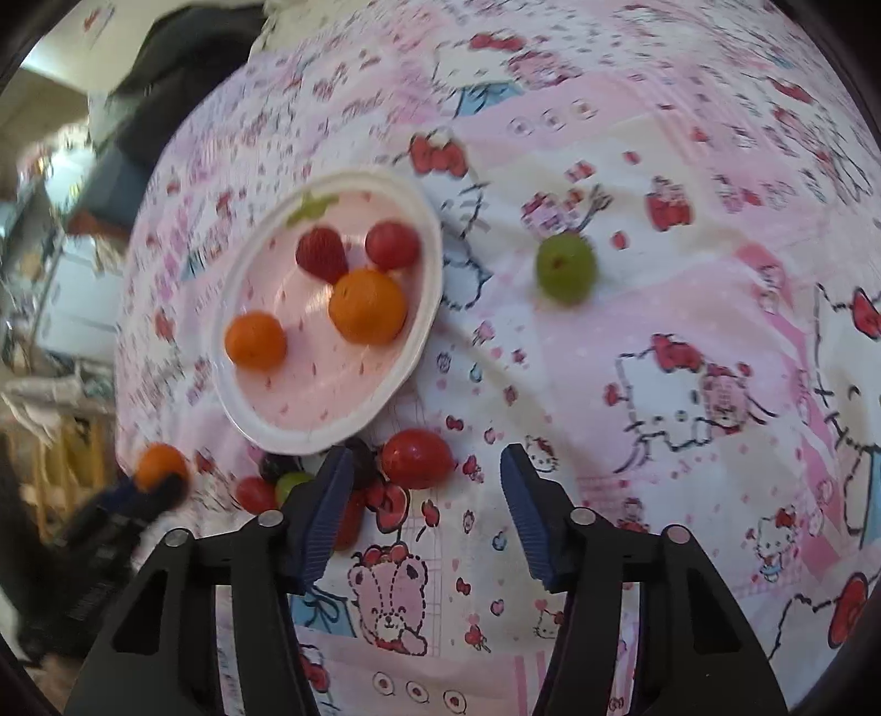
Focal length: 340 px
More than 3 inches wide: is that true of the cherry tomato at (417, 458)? Nope.
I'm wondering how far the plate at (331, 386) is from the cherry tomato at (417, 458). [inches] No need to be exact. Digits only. 3
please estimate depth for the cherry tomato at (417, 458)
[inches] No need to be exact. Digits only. 6
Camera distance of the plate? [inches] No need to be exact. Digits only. 8
